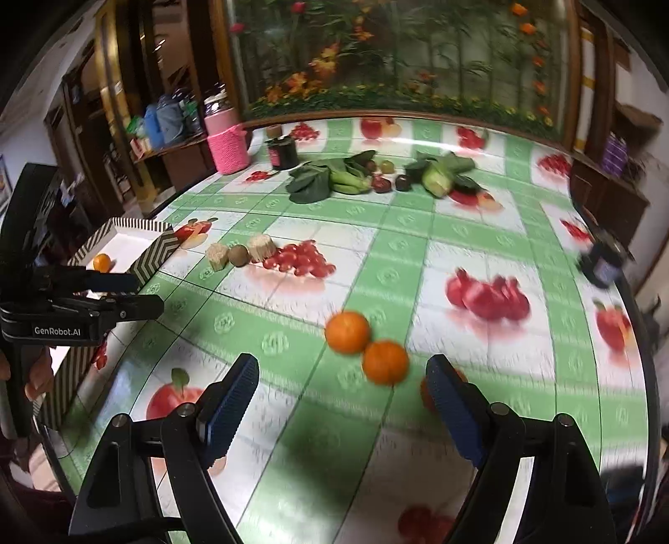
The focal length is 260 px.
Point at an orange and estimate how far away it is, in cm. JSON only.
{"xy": [347, 329], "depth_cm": 17.4}
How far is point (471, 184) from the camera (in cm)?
32.8
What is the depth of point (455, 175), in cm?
33.9
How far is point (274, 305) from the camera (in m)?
0.226
